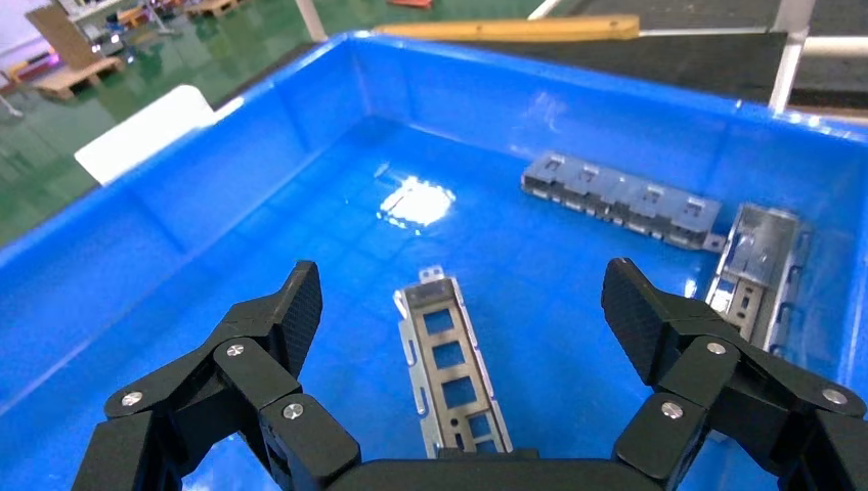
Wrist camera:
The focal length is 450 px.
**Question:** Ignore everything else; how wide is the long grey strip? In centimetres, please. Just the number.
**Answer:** 3.5

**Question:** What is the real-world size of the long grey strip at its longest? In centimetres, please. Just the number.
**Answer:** 11.9

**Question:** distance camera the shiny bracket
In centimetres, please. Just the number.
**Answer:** 22.2

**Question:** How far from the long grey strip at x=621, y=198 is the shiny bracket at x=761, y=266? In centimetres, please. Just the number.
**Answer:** 8.5

